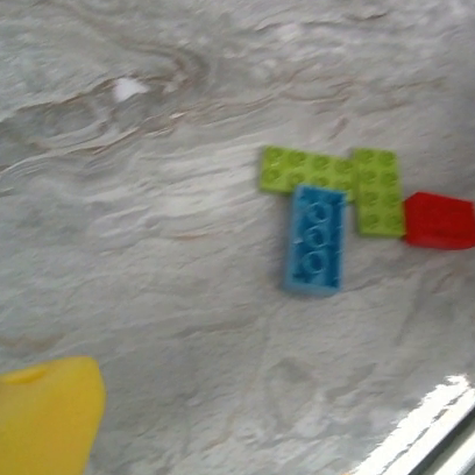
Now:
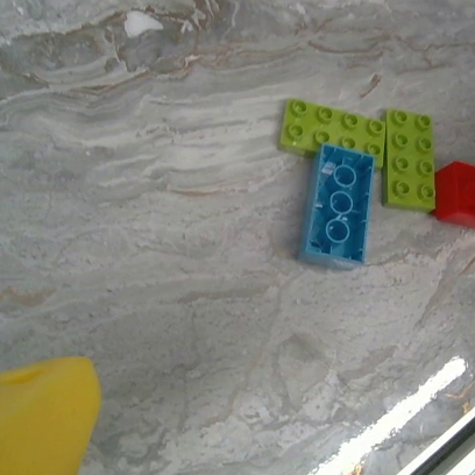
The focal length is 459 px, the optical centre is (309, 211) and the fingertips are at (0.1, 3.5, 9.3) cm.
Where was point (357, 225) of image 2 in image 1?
[332, 256]
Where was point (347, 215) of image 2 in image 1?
[323, 248]
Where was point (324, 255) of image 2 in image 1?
[305, 285]
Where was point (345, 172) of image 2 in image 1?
[318, 209]
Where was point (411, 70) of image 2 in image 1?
[375, 110]
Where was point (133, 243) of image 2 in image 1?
[132, 287]
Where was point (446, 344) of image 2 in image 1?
[423, 357]
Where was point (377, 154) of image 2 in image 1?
[348, 190]
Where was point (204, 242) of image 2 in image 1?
[196, 281]
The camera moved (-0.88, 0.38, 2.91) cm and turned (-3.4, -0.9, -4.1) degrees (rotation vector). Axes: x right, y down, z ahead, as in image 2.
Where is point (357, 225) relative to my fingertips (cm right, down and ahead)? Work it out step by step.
Match in image 1: (332, 256)
Lens distortion: small
Corrected for the turn = (332, 256) rotated by (3.4, 0.9, 4.1) degrees = (337, 230)
Shift in x = 337 - 357 = -20 px
Pixels from centre = 337 - 309 = 28 px
Depth = (focal length · move right - pixels from centre · move ahead) / shift = (459 · (-0.88) - 28 · 2.91) / (-20) = (-403.92 - 81.48) / (-20) = -485.4 / (-20) = 24.3 cm
Right of the camera = (x - centre x) · depth / focal length = (357 - 309) · 24.3 / 459 = 2.5 cm
Down from the camera = (y - centre y) · depth / focal length = (225 - 211) · 24.3 / 459 = 0.7 cm
Offset = (right, down, depth) - fingertips = (2.5, 0.7, 24.3) - (0.1, 3.5, 9.3) = (2.4, -2.8, 15.0) cm
Is that point where the fingertips would close? no
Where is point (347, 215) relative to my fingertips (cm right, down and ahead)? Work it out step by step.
Match in image 1: (323, 248)
Lens distortion: small, but the parallax is too slight for a reliable depth
Depth by eye ≈ 25.1 cm
Right of the camera = (x - centre x) · depth / focal length = (347 - 309) · 25.1 / 459 = 2.1 cm
Down from the camera = (y - centre y) · depth / focal length = (215 - 211) · 25.1 / 459 = 0.2 cm
Offset = (right, down, depth) - fingertips = (2.1, 0.2, 25.1) - (0.1, 3.5, 9.3) = (2.0, -3.3, 15.8) cm
Is that point where the fingertips would close? no
